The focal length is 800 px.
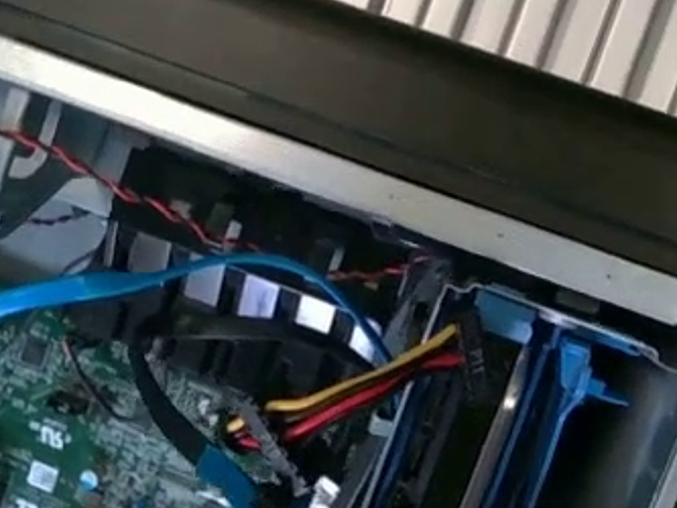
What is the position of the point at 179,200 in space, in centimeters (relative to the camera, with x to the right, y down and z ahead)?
(-5.4, -1.8, 27.7)

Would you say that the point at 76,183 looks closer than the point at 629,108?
No

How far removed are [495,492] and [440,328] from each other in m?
0.067

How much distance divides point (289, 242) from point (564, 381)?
0.099 m

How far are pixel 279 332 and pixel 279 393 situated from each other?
0.044m

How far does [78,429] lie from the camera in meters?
0.374

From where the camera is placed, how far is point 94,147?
27.6cm

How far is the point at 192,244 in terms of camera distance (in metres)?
0.274

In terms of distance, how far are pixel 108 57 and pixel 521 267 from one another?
0.117 metres

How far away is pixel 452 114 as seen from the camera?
0.195 metres

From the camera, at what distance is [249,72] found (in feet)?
0.660

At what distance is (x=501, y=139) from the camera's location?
193 millimetres

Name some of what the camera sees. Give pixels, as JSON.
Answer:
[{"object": "blue cable", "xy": [106, 293]}]

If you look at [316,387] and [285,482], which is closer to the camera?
[285,482]

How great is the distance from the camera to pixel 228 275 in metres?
0.277

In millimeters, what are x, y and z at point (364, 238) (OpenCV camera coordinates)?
(9, -5, 267)

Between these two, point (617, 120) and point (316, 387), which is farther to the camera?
point (316, 387)

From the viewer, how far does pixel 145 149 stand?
276mm
